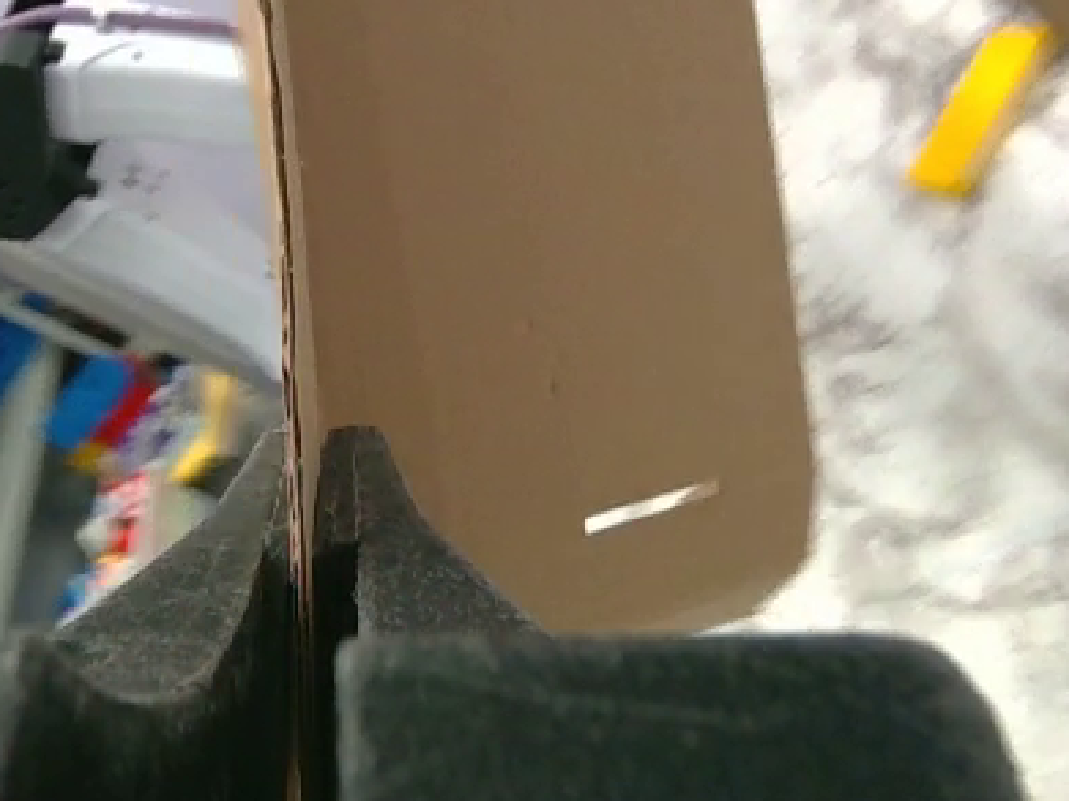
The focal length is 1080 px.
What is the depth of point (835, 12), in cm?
65.6
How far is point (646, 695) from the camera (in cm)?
3.3
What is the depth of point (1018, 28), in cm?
53.8
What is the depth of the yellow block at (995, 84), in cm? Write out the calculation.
Physical size ≈ 9.2 cm
Edge pixels: (934, 192), (1029, 26)
Size in pixels = sqrt((1029 - 934)^2 + (192 - 26)^2) = 191 px
Distance from the camera = focal length * physical size / size in pixels = 1080 * 9.2 / 191 = 52.0 cm
